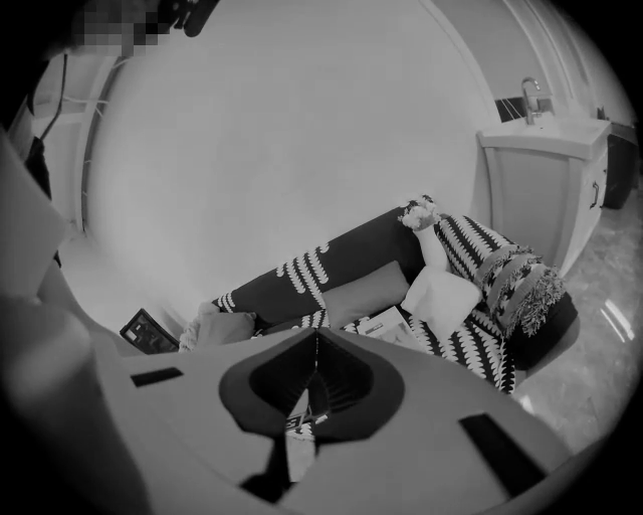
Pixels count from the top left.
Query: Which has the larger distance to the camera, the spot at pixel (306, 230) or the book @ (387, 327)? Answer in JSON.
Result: {"value": "spot at pixel (306, 230)"}
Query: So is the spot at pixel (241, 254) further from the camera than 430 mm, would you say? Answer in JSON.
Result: {"value": true}
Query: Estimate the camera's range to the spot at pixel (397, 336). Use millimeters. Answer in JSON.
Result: {"value_mm": 416}
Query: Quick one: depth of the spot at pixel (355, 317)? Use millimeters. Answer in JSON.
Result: {"value_mm": 558}
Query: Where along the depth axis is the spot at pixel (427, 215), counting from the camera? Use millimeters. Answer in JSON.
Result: {"value_mm": 428}
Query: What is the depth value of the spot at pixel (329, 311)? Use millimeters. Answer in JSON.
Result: {"value_mm": 617}
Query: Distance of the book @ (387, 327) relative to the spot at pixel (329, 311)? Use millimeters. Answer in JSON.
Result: {"value_mm": 247}
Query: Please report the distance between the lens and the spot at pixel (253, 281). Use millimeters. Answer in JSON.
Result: {"value_mm": 847}
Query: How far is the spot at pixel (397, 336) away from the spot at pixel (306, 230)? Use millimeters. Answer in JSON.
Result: {"value_mm": 546}
